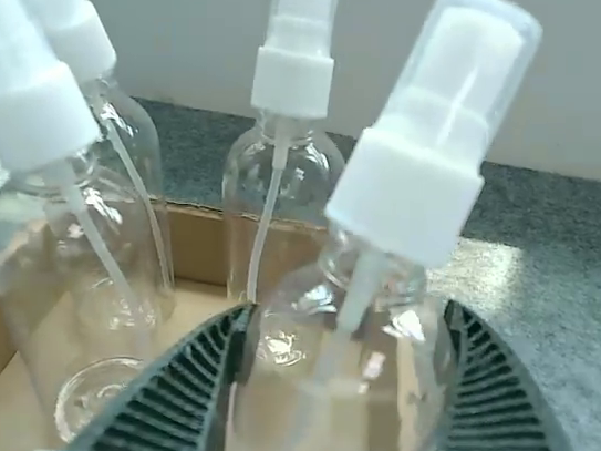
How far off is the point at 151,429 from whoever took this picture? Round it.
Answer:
That's 0.08 m.
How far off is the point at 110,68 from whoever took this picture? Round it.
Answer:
That's 0.15 m.
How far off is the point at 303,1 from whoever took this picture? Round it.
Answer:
That's 0.13 m.
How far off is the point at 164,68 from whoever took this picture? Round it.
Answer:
That's 0.37 m.
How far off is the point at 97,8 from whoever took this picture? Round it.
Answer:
That's 0.36 m.
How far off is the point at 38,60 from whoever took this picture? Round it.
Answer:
That's 0.11 m.
